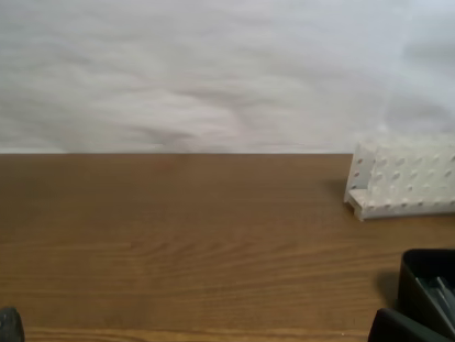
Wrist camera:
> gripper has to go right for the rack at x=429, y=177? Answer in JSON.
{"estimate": true}
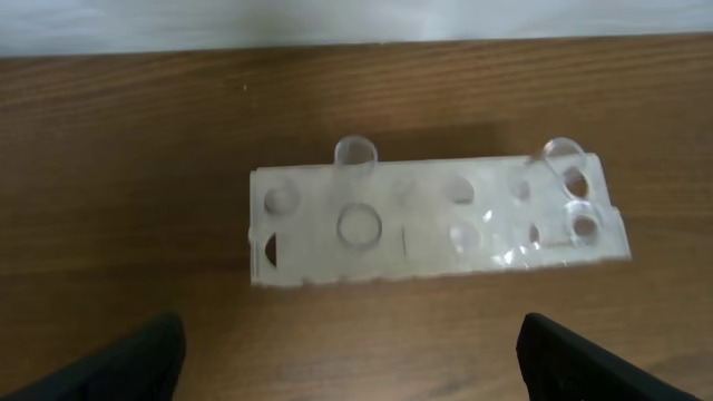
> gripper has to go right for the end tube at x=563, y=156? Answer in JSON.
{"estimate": true}
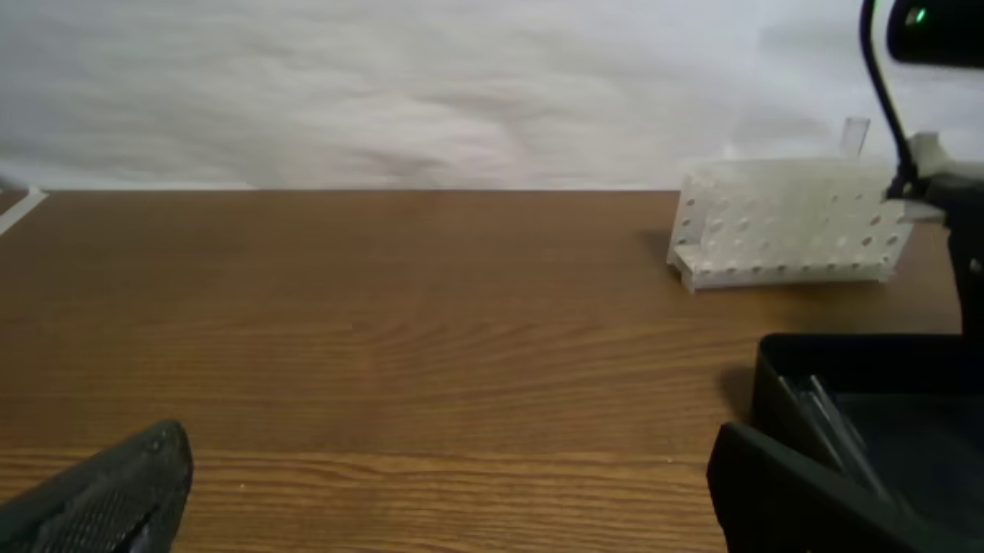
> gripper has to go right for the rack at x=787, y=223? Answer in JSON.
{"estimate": true}
